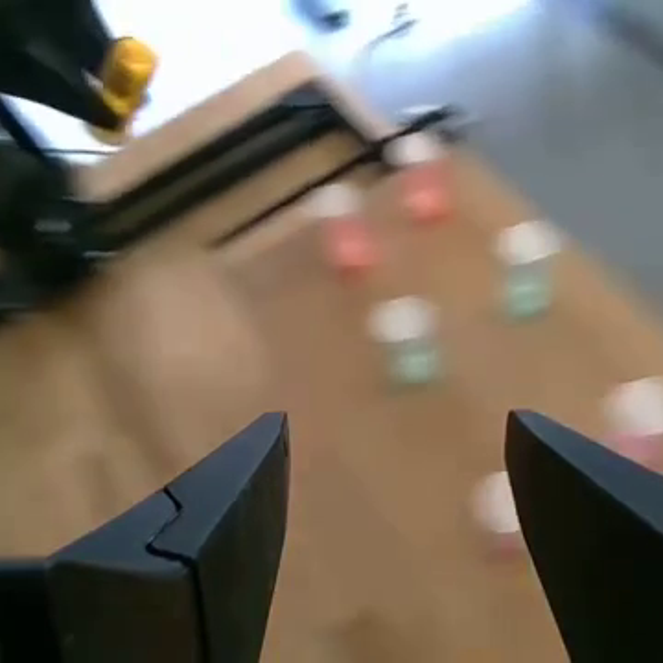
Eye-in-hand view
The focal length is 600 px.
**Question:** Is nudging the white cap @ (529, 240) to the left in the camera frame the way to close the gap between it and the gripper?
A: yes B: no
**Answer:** A: yes

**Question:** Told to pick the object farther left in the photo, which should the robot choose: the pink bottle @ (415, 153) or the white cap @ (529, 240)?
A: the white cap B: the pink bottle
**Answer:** B: the pink bottle

